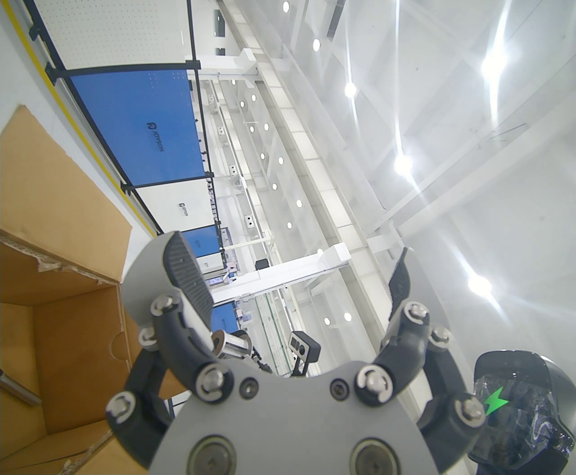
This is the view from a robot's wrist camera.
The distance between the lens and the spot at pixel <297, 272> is 593 centimeters.
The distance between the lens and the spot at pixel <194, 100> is 210 centimeters.
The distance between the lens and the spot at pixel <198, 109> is 219 centimeters.
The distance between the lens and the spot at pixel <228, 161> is 794 centimeters.
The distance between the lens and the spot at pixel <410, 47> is 365 centimeters.
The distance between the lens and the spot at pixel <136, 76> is 169 centimeters.
